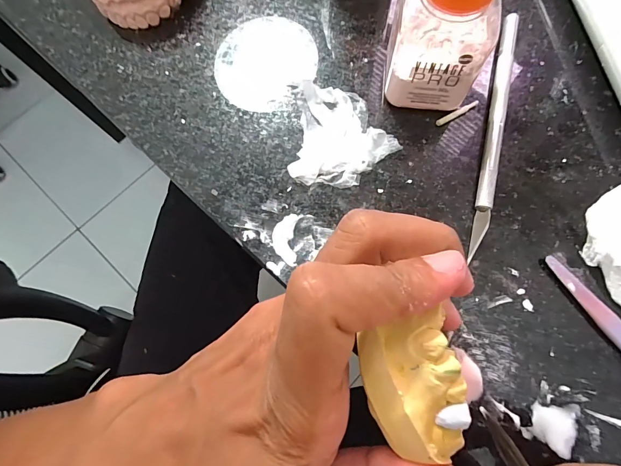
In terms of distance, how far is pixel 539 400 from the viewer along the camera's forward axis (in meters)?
0.14

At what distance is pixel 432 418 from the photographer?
93mm

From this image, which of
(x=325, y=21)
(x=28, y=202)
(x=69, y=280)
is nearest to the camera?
(x=325, y=21)

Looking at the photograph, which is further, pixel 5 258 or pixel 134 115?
pixel 5 258

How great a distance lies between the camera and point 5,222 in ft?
4.37

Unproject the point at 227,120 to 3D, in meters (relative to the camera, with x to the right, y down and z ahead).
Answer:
(-0.042, -0.058, 0.185)

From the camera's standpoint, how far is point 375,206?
6.66 inches

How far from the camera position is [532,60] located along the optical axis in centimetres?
18.4

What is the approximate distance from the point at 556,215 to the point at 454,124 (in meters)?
0.07

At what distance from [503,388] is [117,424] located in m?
0.16

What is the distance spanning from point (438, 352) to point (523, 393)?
89 mm

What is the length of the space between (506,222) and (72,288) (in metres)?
1.20

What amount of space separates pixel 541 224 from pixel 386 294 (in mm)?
124

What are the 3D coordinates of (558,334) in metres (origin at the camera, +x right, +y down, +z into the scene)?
(0.113, 0.046, 0.149)

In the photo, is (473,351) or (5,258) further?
(5,258)

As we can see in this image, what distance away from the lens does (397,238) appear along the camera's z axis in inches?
4.07

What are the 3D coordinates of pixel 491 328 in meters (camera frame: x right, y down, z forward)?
(0.083, 0.043, 0.152)

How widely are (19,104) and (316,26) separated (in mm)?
1244

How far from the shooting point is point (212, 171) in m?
0.18

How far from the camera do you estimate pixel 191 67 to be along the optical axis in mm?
194

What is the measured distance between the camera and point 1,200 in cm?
128.4

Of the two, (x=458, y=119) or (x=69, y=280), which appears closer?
(x=458, y=119)

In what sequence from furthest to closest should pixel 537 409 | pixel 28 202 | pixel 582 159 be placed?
1. pixel 28 202
2. pixel 582 159
3. pixel 537 409
